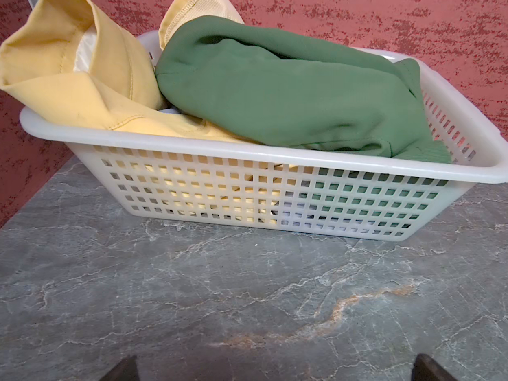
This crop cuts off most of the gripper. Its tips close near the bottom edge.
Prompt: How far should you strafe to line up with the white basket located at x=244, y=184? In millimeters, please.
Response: Around 24 mm to the left.

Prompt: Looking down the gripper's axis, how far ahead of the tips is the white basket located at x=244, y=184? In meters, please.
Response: About 0.133 m along the axis.

